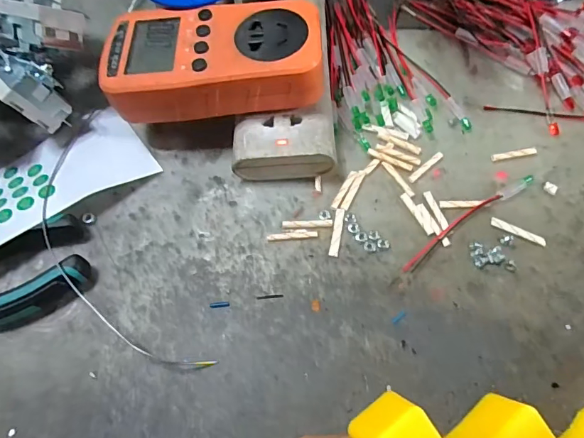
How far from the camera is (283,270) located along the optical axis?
249mm

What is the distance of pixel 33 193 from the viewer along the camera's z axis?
0.837ft

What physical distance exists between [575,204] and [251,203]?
20.2 centimetres

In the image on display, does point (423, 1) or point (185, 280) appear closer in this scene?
point (185, 280)

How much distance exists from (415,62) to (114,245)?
24.9 cm

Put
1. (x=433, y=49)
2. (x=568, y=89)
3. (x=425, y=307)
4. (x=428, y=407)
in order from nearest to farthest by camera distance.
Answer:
(x=428, y=407), (x=425, y=307), (x=568, y=89), (x=433, y=49)

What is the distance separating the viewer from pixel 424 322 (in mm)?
235

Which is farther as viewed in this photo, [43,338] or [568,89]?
[568,89]

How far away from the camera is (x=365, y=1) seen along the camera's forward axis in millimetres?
342

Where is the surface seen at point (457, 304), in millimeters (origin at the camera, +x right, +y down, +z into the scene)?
(92, 47, 238)

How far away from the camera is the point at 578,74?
0.300m

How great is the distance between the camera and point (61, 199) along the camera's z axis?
253 millimetres

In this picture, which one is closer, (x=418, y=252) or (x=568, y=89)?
(x=418, y=252)

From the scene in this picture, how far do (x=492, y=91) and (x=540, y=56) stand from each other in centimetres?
3.8

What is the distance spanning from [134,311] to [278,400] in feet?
0.304

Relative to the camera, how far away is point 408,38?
1.087ft

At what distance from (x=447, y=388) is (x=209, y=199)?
0.172 metres

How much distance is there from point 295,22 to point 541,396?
24.0cm

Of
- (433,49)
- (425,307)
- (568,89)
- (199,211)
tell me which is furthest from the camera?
(433,49)

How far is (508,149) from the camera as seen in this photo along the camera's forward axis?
283 mm

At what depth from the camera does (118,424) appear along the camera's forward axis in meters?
0.213

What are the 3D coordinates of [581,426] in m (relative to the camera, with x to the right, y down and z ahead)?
(0.121, 0.087, 0.180)

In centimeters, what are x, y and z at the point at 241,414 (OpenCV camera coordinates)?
(-2.5, 9.8, 21.5)
